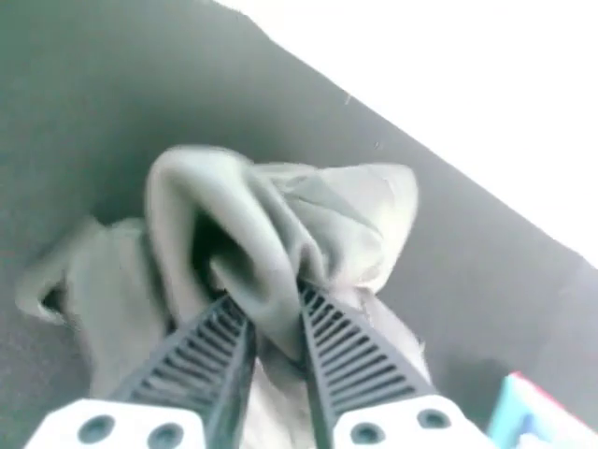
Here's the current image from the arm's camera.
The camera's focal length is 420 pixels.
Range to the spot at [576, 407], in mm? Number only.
359
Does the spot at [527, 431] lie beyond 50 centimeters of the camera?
no
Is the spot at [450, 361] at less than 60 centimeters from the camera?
yes
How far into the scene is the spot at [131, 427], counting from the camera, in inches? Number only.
2.8
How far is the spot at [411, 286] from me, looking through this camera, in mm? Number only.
376
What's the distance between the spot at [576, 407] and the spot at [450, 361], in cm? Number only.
11.7
